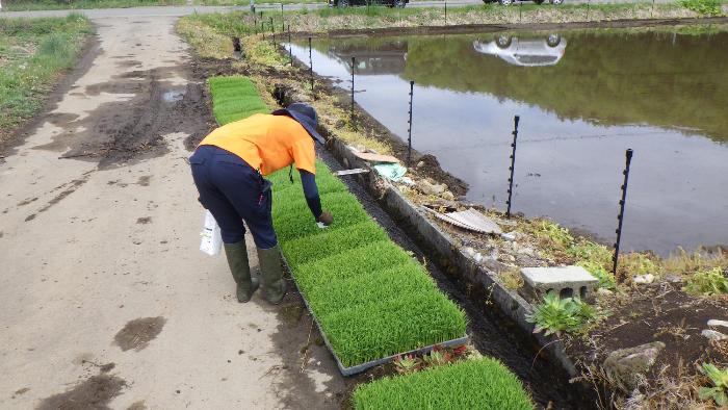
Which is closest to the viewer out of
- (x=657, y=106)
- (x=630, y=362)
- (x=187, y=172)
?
(x=630, y=362)

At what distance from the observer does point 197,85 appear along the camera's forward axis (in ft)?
45.6

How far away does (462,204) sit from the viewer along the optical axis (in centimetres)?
720

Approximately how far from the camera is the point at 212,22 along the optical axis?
25.8 metres

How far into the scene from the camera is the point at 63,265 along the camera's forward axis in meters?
5.44

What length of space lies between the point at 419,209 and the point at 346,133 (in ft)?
12.1

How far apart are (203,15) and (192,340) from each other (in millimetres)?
26640

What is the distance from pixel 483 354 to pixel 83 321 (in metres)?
3.40

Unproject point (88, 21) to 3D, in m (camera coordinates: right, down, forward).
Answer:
(-13.87, -9.26, 26.86)

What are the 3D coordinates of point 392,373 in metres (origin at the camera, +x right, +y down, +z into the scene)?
(0.21, 1.25, 3.96)

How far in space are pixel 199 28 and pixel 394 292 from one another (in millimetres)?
22700

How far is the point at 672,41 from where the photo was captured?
74.9 ft

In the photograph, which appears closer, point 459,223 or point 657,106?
point 459,223

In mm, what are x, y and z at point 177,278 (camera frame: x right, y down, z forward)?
(-1830, 719, 5223)

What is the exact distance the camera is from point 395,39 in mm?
24641

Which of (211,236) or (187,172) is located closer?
(211,236)

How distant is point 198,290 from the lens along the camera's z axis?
5027mm

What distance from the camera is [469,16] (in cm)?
2755

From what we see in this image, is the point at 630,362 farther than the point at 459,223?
No

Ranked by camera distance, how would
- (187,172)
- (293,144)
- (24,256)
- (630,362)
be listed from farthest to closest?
(187,172)
(24,256)
(293,144)
(630,362)

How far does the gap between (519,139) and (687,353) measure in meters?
6.91

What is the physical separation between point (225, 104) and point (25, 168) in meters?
4.06

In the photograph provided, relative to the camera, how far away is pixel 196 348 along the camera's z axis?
4.22m
